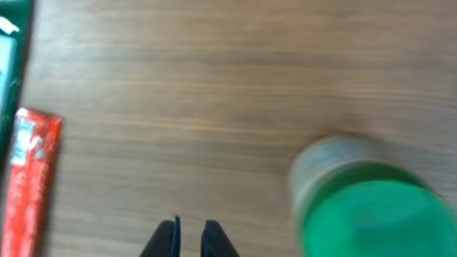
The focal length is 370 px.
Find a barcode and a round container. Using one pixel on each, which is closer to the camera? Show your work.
Barcode: pixel (23, 125), depth ≈ 26.7 cm
Round container: pixel (379, 225), depth ≈ 13.4 cm
Compare the depths: 13.4 < 26.7
Closer: round container
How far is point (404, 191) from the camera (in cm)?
13.2
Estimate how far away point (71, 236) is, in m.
0.28
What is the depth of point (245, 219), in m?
0.25
